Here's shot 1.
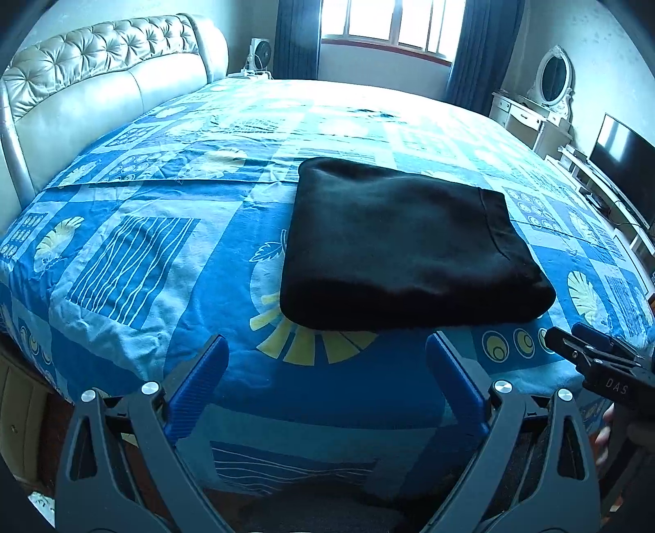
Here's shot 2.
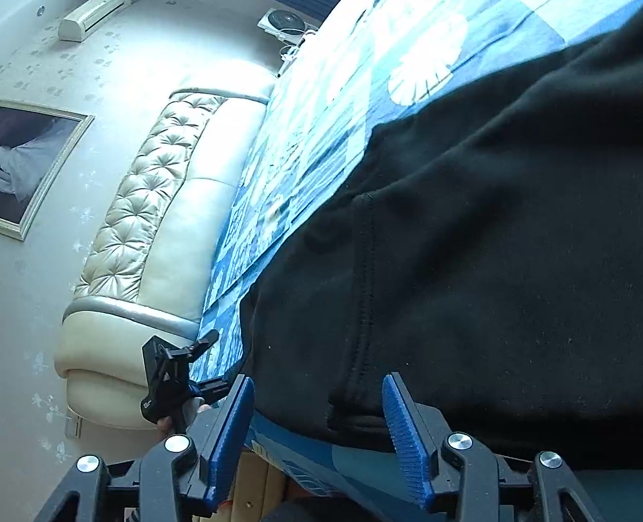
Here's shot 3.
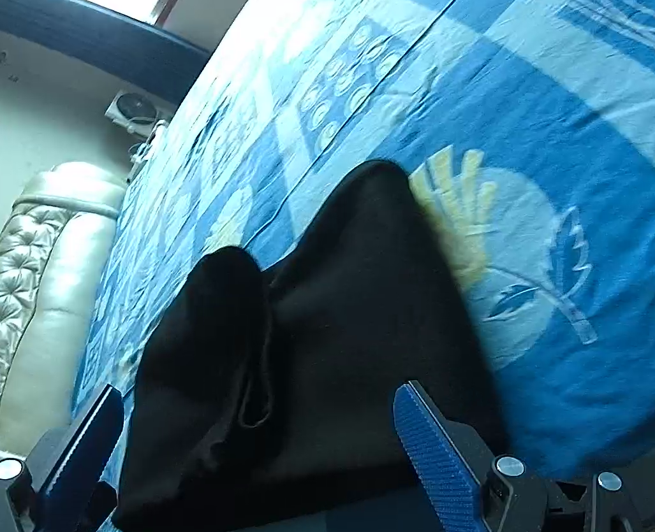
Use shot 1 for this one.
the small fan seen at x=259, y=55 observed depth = 70.2 inches
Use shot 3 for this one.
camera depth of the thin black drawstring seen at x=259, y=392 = 8.0 inches
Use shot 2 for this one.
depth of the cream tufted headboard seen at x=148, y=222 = 42.3 inches
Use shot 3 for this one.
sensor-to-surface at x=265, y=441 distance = 7.4 inches
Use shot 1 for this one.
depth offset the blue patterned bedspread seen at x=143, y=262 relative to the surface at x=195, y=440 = 3.7 inches
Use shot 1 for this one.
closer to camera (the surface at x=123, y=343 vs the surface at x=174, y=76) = The surface at x=123, y=343
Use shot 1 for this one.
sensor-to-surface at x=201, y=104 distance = 30.0 inches
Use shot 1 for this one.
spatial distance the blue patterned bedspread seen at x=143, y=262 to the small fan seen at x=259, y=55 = 103.2 inches
